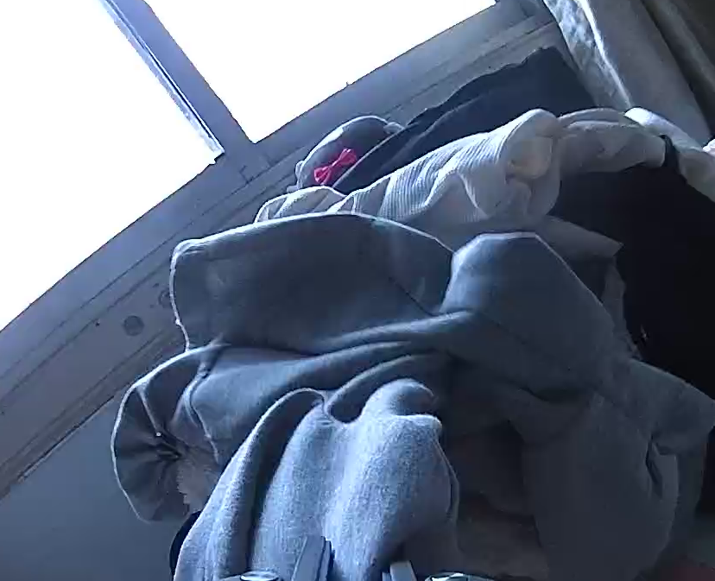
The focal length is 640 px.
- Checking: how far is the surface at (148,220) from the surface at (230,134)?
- Around 7.6 inches
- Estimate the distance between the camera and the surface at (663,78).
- Around 39.4 inches
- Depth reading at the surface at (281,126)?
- Around 42.5 inches
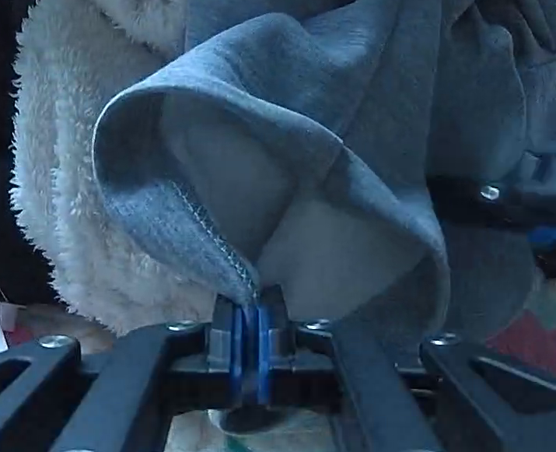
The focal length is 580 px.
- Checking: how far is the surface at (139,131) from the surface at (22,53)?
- Around 3.9 inches
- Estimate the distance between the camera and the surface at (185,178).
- Around 6.0 inches
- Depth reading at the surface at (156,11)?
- Around 8.0 inches
